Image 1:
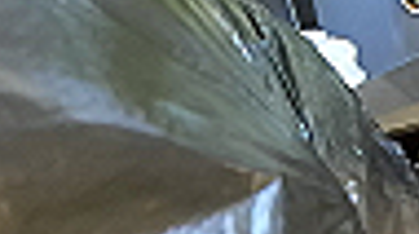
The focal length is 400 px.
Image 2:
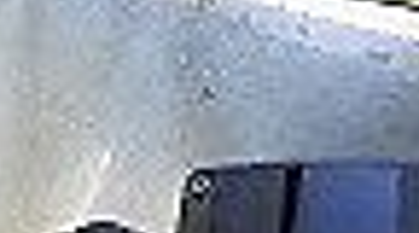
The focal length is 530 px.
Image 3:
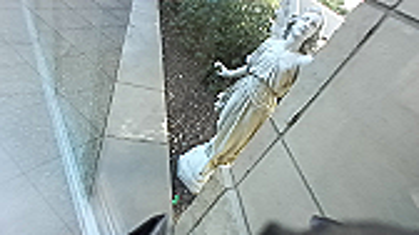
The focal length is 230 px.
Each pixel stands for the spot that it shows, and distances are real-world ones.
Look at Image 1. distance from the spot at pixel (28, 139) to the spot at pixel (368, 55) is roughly 55.1 centimetres
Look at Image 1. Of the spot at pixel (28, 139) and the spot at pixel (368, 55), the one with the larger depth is the spot at pixel (368, 55).
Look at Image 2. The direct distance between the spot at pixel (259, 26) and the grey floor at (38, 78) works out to 93.3 centimetres.
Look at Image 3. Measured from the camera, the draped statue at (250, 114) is 101.6 centimetres away.
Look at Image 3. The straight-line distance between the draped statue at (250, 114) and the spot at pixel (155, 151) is 83.7 centimetres.
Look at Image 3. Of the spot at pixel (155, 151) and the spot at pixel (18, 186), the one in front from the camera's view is the spot at pixel (18, 186).
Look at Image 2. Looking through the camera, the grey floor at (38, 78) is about 187.2 centimetres away.
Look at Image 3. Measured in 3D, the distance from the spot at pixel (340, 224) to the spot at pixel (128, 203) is 113.8 centimetres.
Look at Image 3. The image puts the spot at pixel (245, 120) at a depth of 103.4 centimetres.
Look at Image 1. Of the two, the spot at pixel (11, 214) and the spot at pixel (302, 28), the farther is the spot at pixel (302, 28).
